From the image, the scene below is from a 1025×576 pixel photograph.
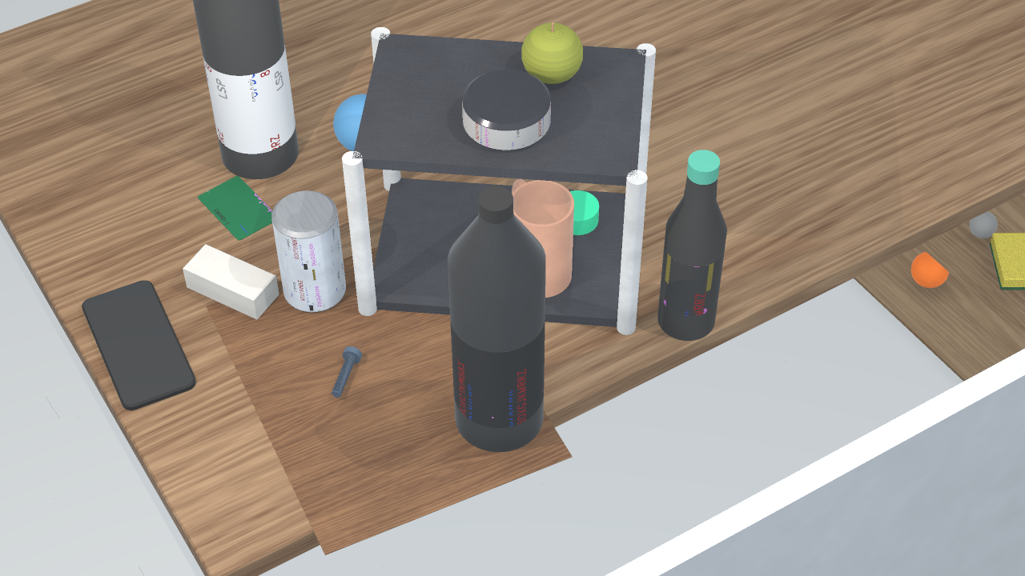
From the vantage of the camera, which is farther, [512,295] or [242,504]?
[242,504]

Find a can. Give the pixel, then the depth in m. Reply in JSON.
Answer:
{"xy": [506, 110], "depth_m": 1.634}

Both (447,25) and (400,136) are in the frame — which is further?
(447,25)

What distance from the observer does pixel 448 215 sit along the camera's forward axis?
74.01 inches

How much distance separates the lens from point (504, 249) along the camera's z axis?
149.7 cm

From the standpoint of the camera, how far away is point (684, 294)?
172.7 centimetres

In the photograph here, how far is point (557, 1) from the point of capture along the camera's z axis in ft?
7.018

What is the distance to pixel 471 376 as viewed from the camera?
1609mm

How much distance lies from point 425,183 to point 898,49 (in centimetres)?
61.1

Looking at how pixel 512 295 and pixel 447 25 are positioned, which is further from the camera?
pixel 447 25

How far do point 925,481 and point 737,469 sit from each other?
4.196 ft

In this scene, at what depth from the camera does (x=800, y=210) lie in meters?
1.902

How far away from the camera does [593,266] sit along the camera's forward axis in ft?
6.006

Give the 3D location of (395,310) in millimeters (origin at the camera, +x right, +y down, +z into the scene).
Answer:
(-123, 23, 1806)

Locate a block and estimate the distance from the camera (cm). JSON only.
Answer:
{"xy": [231, 282], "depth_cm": 179.0}

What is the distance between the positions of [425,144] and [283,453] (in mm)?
333

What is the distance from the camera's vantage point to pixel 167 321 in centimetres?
178.9

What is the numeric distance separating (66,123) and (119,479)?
2.641 feet

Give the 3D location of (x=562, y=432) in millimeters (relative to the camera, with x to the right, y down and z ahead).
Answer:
(78, 226, 2691)
